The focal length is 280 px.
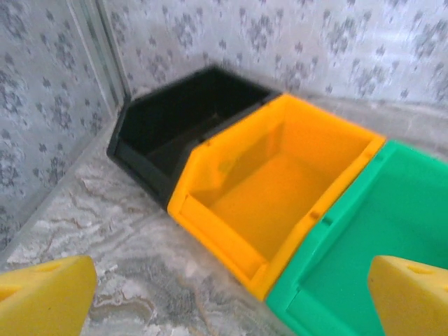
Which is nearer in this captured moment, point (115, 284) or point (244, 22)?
point (115, 284)

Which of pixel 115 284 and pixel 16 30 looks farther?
pixel 16 30

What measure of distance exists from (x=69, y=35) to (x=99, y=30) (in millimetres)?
51

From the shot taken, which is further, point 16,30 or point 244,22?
point 244,22

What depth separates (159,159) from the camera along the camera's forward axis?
0.359 meters

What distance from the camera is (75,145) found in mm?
428

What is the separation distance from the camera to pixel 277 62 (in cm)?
43.1

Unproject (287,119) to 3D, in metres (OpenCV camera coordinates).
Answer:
(0.069, -0.057, 0.318)

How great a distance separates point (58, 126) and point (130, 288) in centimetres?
26.7

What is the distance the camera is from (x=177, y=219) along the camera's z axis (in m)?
0.255

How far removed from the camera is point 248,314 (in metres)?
0.224

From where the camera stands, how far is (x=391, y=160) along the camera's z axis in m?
0.249

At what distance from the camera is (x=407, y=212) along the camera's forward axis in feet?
0.868

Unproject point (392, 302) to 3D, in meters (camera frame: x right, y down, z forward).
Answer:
(0.049, 0.039, 0.080)

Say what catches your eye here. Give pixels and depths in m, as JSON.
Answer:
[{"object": "black bin", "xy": [175, 119], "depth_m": 0.372}]

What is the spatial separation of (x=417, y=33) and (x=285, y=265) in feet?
1.240

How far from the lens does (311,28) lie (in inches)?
15.29

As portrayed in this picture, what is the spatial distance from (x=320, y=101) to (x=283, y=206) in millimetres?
231
